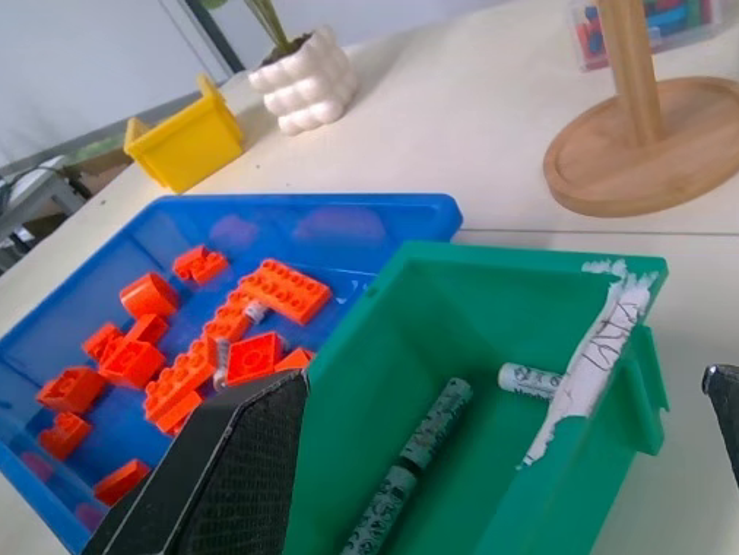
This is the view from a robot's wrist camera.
**Question:** For a two-finger grasp, how wide is the orange block seen at (73,390) in metres? Answer in a sentence.
**Answer:** The orange block seen at (73,390) is approximately 0.038m in width.

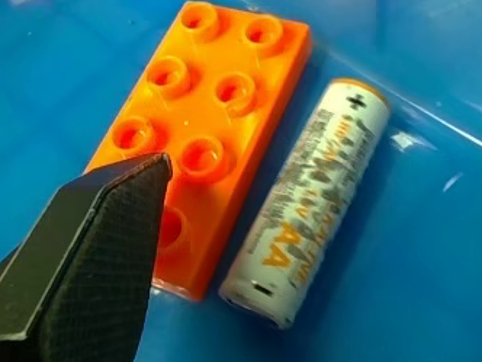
**Question:** For a two-finger grasp, how wide is the battery in metres? Answer in a sentence.
**Answer:** The battery is approximately 0.014m in width.

